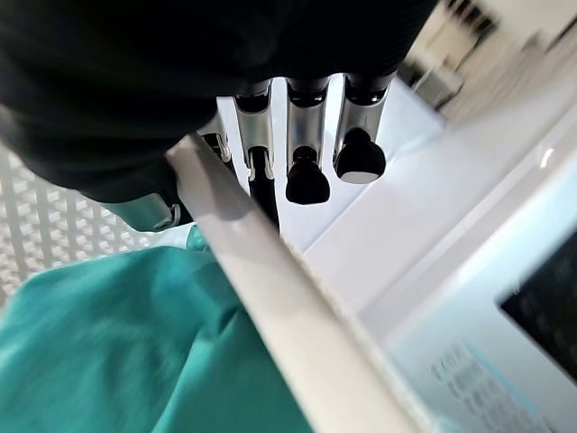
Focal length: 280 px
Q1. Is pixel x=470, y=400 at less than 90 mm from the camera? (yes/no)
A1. no

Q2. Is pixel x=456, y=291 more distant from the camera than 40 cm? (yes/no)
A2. no

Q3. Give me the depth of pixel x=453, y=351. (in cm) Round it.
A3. ~22 cm

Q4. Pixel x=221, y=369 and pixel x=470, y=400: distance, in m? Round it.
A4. ~0.21 m

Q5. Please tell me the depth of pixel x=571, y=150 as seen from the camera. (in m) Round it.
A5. ~0.19 m

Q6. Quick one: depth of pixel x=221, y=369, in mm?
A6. ~116 mm

